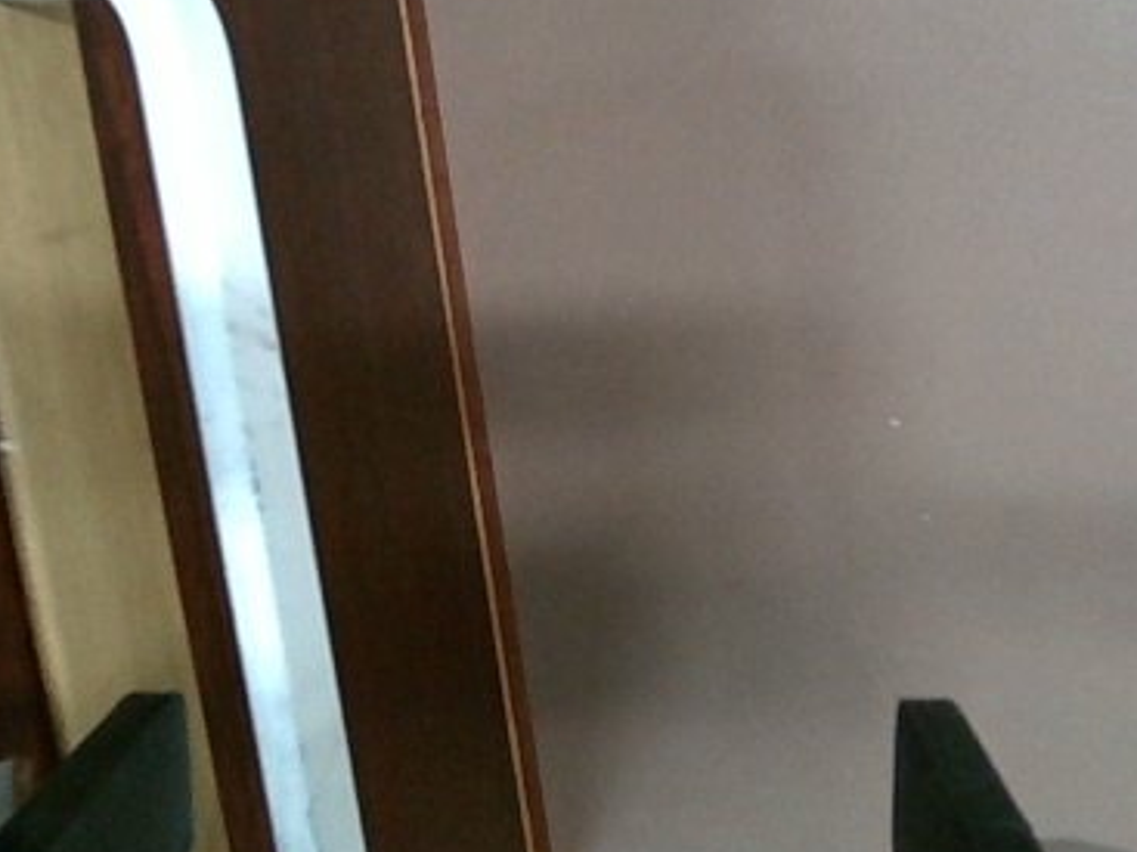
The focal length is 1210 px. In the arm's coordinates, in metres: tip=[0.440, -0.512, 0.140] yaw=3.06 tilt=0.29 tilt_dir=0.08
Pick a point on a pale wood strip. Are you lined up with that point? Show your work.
Pale wood strip: pixel (4, 360)
Going straight down, the gripper lands at: (741, 475)
Error right in the picture ~ -0.072 m
Error up in the picture ~ 0.056 m
Picture right, in the arm's axes = (cos(yaw), sin(yaw)) = (cos(3.06), sin(3.06)) = (-0.997, 0.082)
Picture up, in the arm's axes = (-sin(yaw), cos(yaw)) = (-0.082, -0.997)
Move = error right * picture right + error up * picture up = -0.072 * (-0.997, 0.082) + 0.056 * (-0.082, -0.997) = (0.067, -0.062) m
Target = tip + move = (0.440, -0.512) + (0.067, -0.062) = (0.507, -0.574) m
Length of the move = sqrt(0.067**2 + (-0.062)**2) = 0.091 m
Lined up (within 0.02 m)? 0.091 >= 0.02, so no
